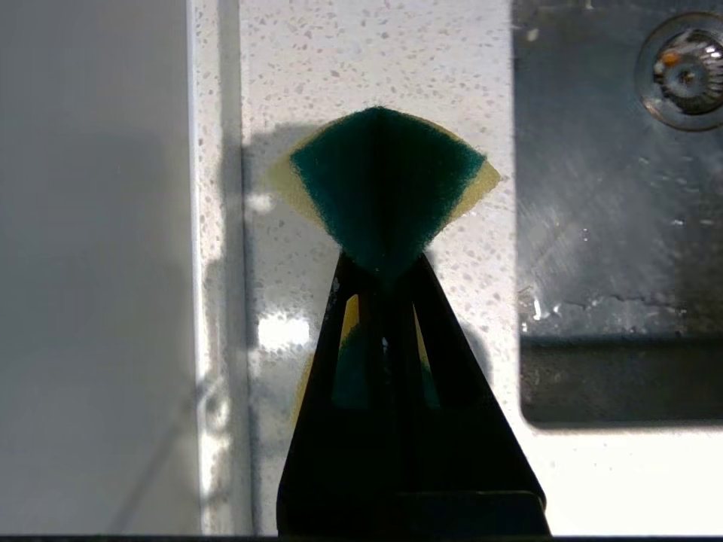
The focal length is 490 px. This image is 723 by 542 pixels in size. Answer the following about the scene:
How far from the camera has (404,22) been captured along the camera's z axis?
0.925 ft

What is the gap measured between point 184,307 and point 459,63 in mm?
200

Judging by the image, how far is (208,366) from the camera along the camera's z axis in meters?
0.236

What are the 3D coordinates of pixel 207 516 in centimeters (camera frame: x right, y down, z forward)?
(-7.5, 12.0, 23.4)

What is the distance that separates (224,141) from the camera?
247mm

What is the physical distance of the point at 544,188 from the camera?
0.463m

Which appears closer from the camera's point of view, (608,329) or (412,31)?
(412,31)

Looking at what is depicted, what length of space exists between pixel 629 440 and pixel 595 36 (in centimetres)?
38.4

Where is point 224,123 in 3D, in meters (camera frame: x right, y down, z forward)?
(-0.071, -0.076, 0.249)

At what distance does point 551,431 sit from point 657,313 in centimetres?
26.7

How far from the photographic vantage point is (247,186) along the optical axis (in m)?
0.281

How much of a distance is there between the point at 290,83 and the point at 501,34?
123 mm

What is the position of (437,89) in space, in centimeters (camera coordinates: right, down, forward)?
(4.2, -10.3, 28.1)

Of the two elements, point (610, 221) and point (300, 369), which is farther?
point (610, 221)

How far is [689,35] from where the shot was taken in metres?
0.475

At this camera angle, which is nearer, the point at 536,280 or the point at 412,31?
the point at 412,31

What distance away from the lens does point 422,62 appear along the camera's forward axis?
0.922 ft

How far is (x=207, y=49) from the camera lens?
241 millimetres

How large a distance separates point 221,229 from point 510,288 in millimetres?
160

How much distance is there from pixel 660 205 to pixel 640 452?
289mm

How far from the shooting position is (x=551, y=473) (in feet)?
0.916
